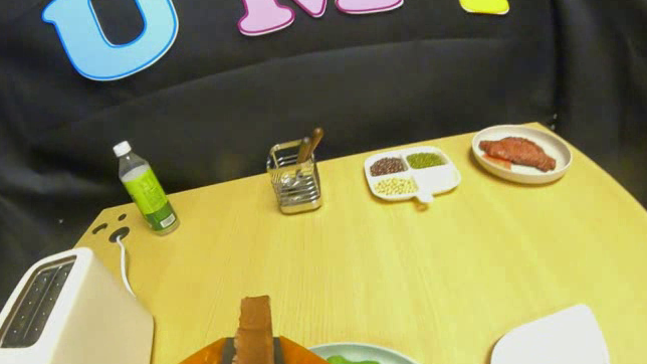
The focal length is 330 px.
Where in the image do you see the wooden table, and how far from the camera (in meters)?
(369, 265), 0.413 meters

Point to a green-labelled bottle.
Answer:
(148,191)

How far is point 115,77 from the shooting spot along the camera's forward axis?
23.07 inches

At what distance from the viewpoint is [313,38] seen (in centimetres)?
60.3

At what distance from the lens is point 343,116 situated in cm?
69.7

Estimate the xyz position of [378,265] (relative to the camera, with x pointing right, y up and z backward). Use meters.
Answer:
(0.074, -0.122, -0.411)

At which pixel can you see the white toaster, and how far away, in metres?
(63, 335), 0.173 metres

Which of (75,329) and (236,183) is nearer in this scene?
(75,329)

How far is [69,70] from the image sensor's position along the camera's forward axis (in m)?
0.552

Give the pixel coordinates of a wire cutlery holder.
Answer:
[295,179]

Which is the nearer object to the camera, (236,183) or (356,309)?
(356,309)

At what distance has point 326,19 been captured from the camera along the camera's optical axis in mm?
583

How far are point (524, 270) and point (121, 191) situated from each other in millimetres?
899

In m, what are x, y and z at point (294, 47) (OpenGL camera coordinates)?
(-0.045, 0.308, -0.608)

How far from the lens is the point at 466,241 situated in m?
0.419

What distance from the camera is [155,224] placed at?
543 millimetres

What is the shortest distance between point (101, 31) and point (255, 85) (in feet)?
1.239

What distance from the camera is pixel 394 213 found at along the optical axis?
503 mm

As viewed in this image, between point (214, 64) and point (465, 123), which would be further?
point (465, 123)

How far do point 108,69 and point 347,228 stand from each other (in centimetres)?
62.6

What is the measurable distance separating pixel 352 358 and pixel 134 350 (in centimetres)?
22.9
